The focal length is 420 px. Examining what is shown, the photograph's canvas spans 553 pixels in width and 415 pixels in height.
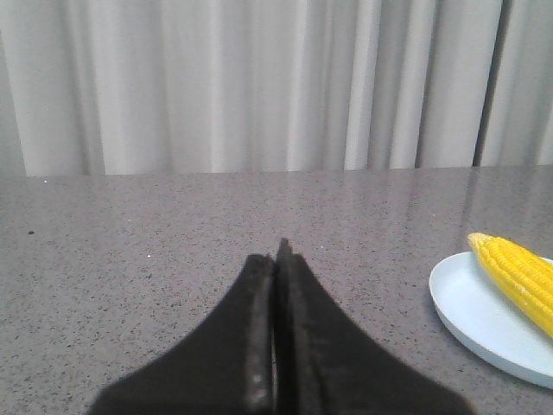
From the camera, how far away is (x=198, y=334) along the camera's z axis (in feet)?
0.25

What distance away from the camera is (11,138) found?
69.4 centimetres

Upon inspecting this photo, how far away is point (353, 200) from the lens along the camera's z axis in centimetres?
64.1

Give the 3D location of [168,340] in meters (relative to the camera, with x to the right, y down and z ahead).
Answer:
(-0.091, 0.126, 0.355)

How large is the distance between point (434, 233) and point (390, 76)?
0.33 meters

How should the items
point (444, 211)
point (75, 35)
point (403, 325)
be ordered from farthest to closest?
point (75, 35) > point (444, 211) > point (403, 325)

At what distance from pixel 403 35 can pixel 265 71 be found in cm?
24.2

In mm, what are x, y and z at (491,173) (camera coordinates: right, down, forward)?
(386, -27, 770)

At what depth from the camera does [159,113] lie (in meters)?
0.71

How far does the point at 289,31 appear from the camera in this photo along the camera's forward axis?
69.0cm

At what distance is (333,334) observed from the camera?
0.08 m

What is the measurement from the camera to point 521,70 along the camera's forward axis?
2.481 feet

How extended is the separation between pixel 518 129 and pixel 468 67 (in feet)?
0.55

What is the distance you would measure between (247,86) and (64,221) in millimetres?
350

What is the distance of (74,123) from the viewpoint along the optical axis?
704 millimetres

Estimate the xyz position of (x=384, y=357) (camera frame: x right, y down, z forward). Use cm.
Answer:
(1.8, 2.8, 7.1)

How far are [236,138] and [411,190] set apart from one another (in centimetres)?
30.7

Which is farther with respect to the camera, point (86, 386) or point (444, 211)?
point (444, 211)

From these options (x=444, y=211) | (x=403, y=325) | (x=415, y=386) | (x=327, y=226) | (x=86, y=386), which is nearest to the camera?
(x=415, y=386)

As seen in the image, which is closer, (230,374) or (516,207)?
(230,374)

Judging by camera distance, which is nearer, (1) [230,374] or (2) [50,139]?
(1) [230,374]

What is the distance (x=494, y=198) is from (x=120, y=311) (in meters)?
0.56

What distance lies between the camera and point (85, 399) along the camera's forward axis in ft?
0.98
